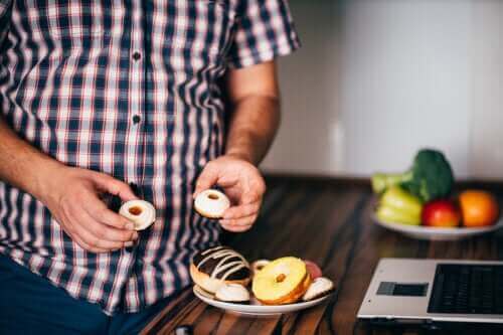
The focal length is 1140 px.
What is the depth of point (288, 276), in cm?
165.3
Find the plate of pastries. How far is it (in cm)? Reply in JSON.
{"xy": [258, 283], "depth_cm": 167.2}
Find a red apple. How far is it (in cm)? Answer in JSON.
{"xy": [441, 213], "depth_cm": 207.2}
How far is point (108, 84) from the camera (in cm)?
177.1
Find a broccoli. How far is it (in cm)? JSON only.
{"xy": [421, 177], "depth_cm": 215.0}
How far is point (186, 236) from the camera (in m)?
1.862
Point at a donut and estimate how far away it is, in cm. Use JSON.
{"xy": [219, 268], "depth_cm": 168.9}
